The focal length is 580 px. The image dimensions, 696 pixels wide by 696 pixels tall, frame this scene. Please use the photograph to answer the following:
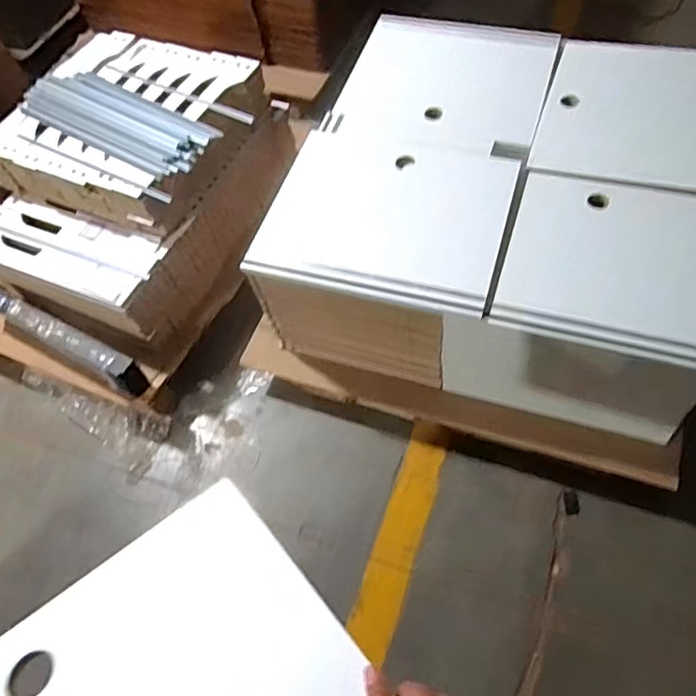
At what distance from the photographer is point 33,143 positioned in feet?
5.499

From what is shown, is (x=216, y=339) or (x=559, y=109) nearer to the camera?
(x=559, y=109)

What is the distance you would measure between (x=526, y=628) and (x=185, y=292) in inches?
51.03

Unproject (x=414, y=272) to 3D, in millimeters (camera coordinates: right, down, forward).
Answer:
(156, -176, 1345)

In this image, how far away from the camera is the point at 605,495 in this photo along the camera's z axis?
1561 millimetres

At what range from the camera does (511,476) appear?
1.538 meters

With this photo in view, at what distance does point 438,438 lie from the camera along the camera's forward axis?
1.618m

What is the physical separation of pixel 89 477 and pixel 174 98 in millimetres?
1112

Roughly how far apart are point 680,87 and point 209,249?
4.618 ft

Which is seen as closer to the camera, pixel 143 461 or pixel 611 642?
pixel 611 642

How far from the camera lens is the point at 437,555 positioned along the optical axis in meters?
1.504

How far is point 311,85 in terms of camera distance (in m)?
2.250

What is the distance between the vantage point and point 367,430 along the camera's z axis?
169.2 centimetres

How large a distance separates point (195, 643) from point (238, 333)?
1.220 meters

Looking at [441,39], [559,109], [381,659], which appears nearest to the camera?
[381,659]

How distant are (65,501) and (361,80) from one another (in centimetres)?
147.4

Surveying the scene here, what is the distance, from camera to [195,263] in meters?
1.784

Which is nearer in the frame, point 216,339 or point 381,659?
point 381,659

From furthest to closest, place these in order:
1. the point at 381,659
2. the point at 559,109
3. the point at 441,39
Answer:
1. the point at 441,39
2. the point at 559,109
3. the point at 381,659

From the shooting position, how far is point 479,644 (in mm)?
1388

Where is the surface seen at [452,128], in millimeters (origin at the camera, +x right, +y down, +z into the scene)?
(287, -598, 1556)

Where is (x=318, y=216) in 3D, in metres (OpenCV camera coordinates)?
(-0.071, -0.325, 1.430)

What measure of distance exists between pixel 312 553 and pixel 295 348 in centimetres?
55.6
